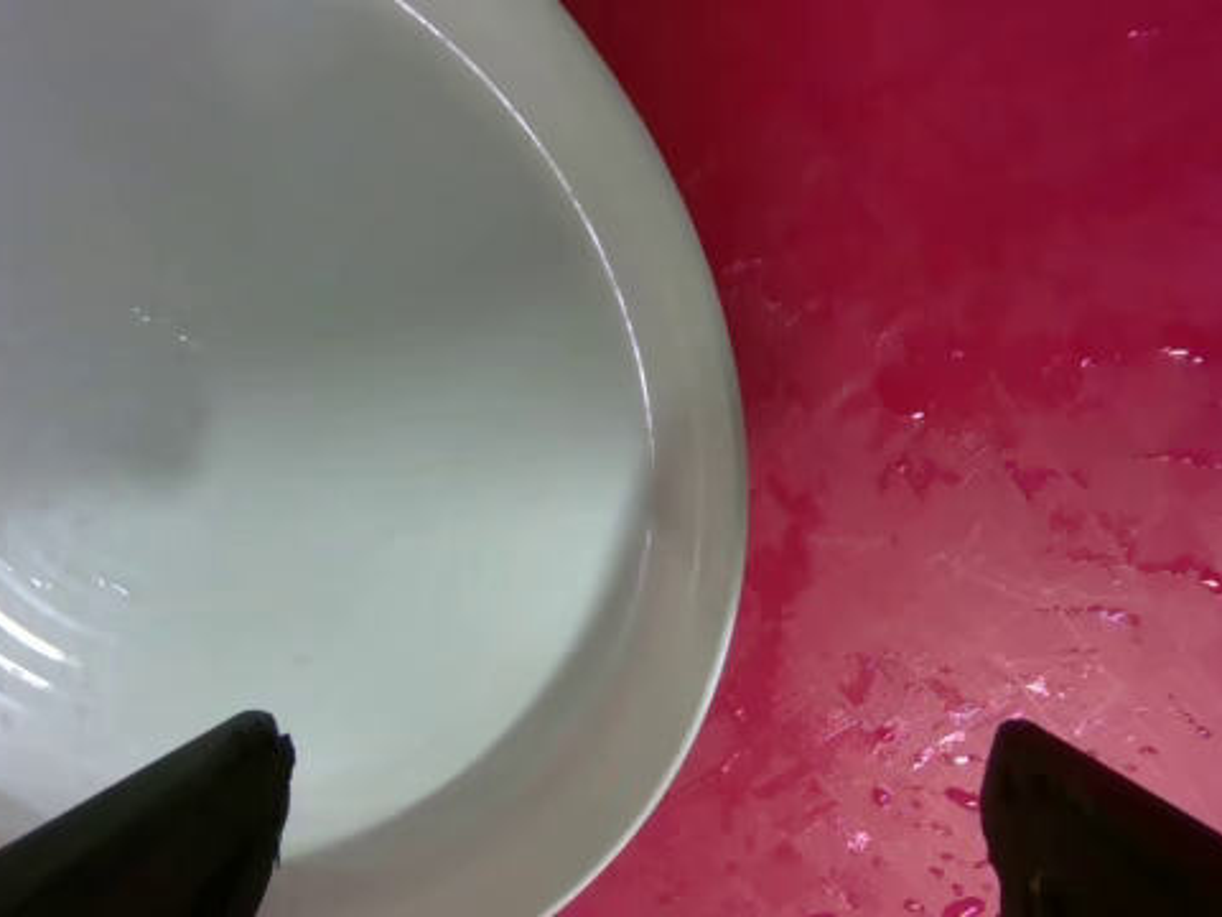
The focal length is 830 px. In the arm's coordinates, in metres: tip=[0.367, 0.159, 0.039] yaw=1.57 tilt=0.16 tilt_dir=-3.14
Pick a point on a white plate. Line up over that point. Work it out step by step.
White plate: at (301, 408)
Spot straight below the gripper: (632, 597)
Gap right in the image ≈ -0.052 m
Gap up in the image ≈ 0.031 m
Image right, in the arm's axes = (cos(yaw), sin(yaw)) = (cos(1.57), sin(1.57)) = (0.001, 1.000)
Image up, in the arm's axes = (-sin(yaw), cos(yaw)) = (-1.000, 0.001)
Move = gap right × image right + gap up × image up = -0.052 × (0.001, 1.000) + 0.031 × (-1.000, 0.001) = (-0.031, -0.052) m
Target = tip + move = (0.367, 0.159) + (-0.031, -0.052) = (0.336, 0.107) m
Length of the move = √((-0.031)² + (-0.052)²) = 0.061 m
Lined up already (within 0.02 m)? 0.061 ≥ 0.02, so no
